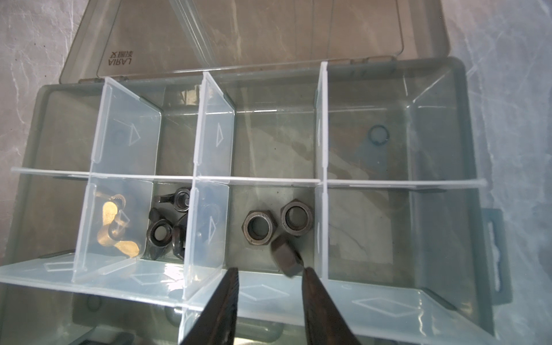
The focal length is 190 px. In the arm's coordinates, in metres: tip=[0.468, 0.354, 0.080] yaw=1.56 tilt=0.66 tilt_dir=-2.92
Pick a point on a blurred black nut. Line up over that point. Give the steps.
Blurred black nut: pixel (287, 258)
Spot straight below the gripper: (277, 258)
Error right in the picture ≈ 0.007 m
Error up in the picture ≈ 0.000 m
Picture right, in the arm's axes = (cos(yaw), sin(yaw)) = (cos(1.56), sin(1.56)) = (0.011, 1.000)
Picture up, in the arm's axes = (-sin(yaw), cos(yaw)) = (-1.000, 0.011)
Move = error right × picture right + error up × picture up = 0.007 × (0.011, 1.000) + 0.000 × (-1.000, 0.011) = (0.000, 0.007) m
New position = tip + move = (0.468, 0.354) + (0.000, 0.007) = (0.468, 0.361) m
Length of the move = √(0.000² + 0.007²) = 0.007 m
Already lined up (within 0.02 m)? 0.007 < 0.02, so yes
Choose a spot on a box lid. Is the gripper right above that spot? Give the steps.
Box lid: pixel (269, 32)
Spot straight below the gripper: (277, 258)
Error right in the picture ≈ -0.008 m
Error up in the picture ≈ 0.181 m
Picture right, in the arm's axes = (cos(yaw), sin(yaw)) = (cos(1.56), sin(1.56)) = (0.011, 1.000)
Picture up, in the arm's axes = (-sin(yaw), cos(yaw)) = (-1.000, 0.011)
Move = error right × picture right + error up × picture up = -0.008 × (0.011, 1.000) + 0.181 × (-1.000, 0.011) = (-0.181, -0.006) m
New position = tip + move = (0.468, 0.354) + (-0.181, -0.006) = (0.287, 0.348) m
Length of the move = √((-0.181)² + (-0.006)²) = 0.181 m
Lined up (within 0.02 m)? 0.181 ≥ 0.02, so no
